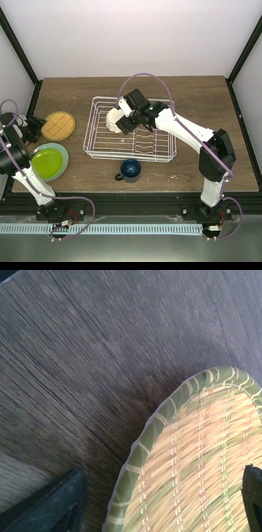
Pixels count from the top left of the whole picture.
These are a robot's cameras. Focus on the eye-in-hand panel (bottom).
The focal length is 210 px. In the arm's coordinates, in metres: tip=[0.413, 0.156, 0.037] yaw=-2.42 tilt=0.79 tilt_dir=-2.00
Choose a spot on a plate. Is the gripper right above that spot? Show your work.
Plate: pixel (203, 455)
Spot straight below the gripper: (148, 472)
Gap right in the picture ≈ 0.057 m
Gap up in the picture ≈ -0.010 m, ignoring height (the point only appears above the landing spot because of the viewpoint)
Picture right, in the arm's axes = (cos(yaw), sin(yaw)) = (cos(-2.42), sin(-2.42)) = (-0.751, -0.661)
Picture up, in the arm's axes = (-sin(yaw), cos(yaw)) = (0.661, -0.751)
Move = gap right × picture right + gap up × picture up = 0.057 × (-0.751, -0.661) + (-0.010) × (0.661, -0.751) = (-0.049, -0.030) m
New position = tip + move = (0.413, 0.156) + (-0.049, -0.030) = (0.364, 0.126) m
Distance to move = √((-0.049)² + (-0.030)²) = 0.057 m
Lined up (within 0.02 m)? 0.057 ≥ 0.02, so no
